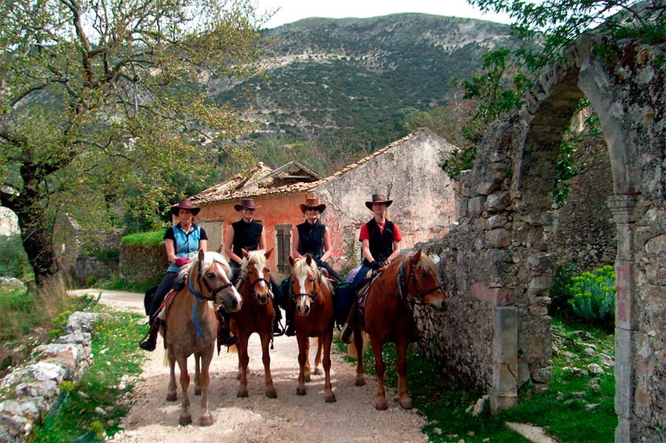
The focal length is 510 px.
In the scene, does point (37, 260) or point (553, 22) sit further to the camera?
point (37, 260)

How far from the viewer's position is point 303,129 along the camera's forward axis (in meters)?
39.7

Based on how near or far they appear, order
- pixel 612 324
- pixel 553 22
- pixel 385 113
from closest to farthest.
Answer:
pixel 553 22 < pixel 612 324 < pixel 385 113

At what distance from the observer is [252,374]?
793 cm

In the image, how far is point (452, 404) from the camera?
6.20m

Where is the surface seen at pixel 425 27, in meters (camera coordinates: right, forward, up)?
(10.65, 58.84, 22.23)

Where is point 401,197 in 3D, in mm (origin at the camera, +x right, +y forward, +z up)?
(2353, 17641, 839)

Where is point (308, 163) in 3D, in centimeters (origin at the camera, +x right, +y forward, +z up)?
(-166, 3438, 392)

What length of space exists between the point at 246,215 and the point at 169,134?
6758mm

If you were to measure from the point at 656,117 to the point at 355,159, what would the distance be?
2752 centimetres

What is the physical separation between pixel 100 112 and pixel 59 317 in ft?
16.7

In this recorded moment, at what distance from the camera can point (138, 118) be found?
12695 mm

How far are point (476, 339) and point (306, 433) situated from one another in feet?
7.50

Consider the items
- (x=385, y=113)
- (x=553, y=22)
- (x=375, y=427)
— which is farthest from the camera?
(x=385, y=113)

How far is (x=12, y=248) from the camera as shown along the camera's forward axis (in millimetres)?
27000

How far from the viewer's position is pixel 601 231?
1250 centimetres

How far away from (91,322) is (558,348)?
8481 millimetres

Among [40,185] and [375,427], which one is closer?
[375,427]

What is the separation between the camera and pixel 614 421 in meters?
4.61

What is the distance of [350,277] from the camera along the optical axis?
7.54 metres

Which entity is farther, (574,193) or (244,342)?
(574,193)

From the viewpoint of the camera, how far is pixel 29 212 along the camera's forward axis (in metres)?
12.4

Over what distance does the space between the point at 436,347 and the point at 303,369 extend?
6.84ft
